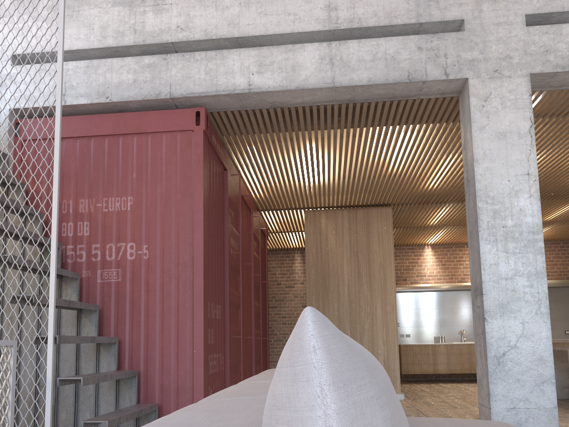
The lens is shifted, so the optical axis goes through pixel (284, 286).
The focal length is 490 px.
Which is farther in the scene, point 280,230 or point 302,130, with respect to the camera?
point 280,230

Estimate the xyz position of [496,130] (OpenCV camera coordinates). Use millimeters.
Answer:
(1848, -1359, 4248)

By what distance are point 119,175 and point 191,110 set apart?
92 cm

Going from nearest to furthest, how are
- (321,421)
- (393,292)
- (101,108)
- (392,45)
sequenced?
(321,421) → (392,45) → (101,108) → (393,292)

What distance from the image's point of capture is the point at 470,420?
290 centimetres

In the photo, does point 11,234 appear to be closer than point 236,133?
Yes

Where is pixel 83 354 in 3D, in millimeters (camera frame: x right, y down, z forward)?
(-1804, 611, 4376)

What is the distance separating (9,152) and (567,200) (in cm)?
832

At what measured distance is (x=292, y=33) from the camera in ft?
14.9

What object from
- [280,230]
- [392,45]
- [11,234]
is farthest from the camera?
[280,230]

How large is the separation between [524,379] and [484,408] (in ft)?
1.37

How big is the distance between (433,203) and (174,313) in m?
5.49

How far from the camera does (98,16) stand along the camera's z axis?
4.74 meters

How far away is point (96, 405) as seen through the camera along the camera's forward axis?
4.30 meters

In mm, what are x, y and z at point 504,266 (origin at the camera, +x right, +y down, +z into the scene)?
(1861, -177, 4115)

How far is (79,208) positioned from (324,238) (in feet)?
14.6

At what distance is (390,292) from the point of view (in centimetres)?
805

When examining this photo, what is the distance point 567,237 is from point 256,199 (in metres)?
7.65

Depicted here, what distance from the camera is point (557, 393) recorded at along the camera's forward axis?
744cm

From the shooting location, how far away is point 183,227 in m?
4.54

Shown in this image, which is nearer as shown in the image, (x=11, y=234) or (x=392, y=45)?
(x=11, y=234)

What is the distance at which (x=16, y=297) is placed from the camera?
11.3 feet

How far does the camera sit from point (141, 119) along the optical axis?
4.68m
